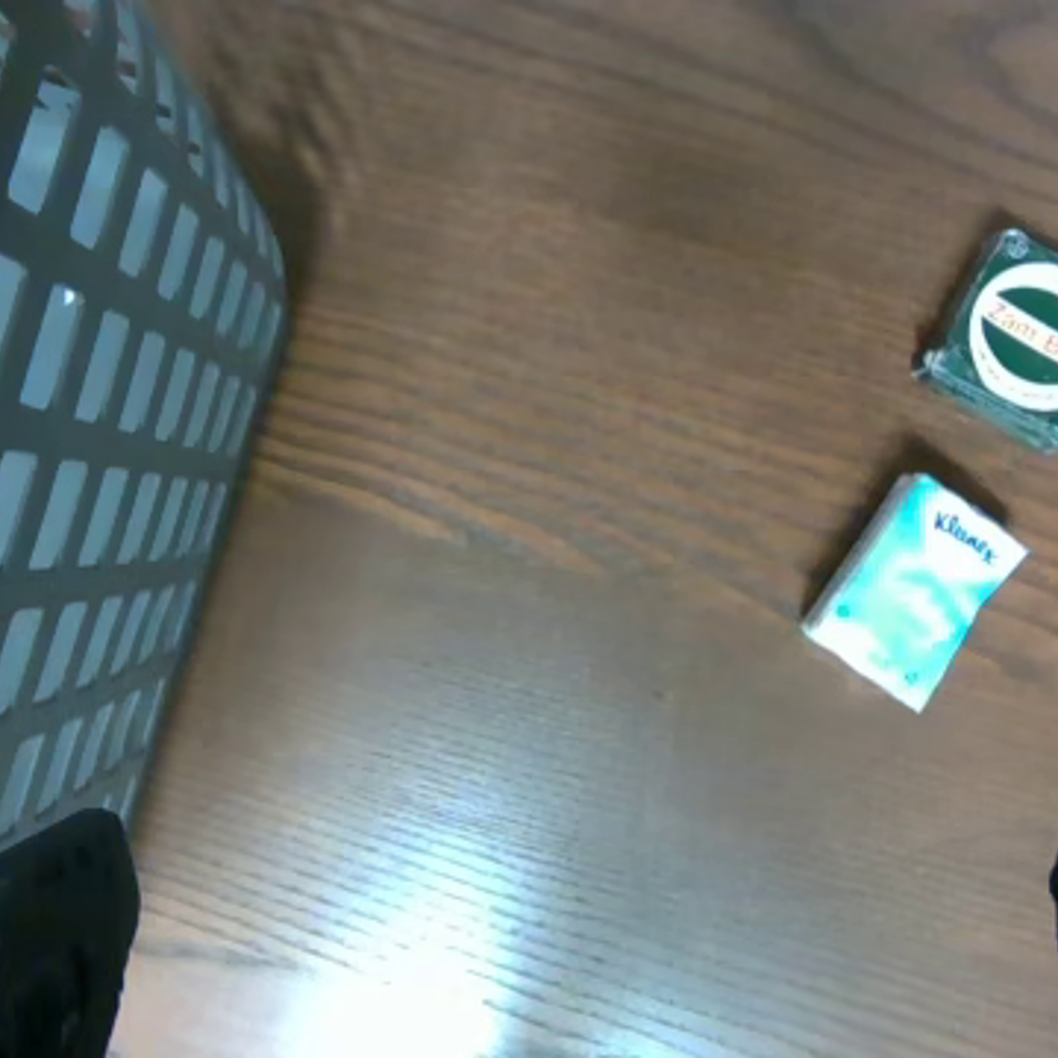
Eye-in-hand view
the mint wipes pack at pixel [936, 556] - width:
1.9 inches
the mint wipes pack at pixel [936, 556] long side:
2.9 inches
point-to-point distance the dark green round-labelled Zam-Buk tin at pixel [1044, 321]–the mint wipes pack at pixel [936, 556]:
3.9 inches
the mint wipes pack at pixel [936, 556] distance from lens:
13.7 inches
